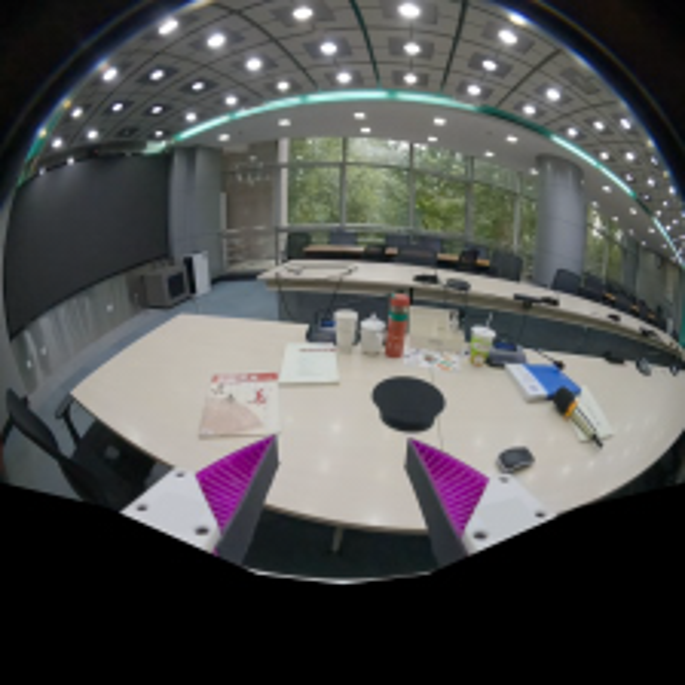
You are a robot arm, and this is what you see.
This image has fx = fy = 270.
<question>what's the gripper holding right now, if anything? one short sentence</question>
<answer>The gripper is open and isn't holding anything.</answer>
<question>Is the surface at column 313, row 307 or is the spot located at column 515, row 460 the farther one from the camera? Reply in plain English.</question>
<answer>The surface at column 313, row 307, I'd say.</answer>
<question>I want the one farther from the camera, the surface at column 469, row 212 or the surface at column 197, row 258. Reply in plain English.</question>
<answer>The surface at column 469, row 212, I'd say.</answer>
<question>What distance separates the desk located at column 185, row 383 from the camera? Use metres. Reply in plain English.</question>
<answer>I'd say 0.76 metres.</answer>
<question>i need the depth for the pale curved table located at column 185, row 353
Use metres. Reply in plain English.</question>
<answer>I'd say 0.94 metres.</answer>
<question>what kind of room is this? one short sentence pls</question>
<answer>It looks like a large conference room with long curved tables.</answer>
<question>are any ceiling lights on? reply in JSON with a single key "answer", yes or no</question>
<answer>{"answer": "yes"}</answer>
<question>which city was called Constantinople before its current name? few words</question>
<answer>Istanbul</answer>
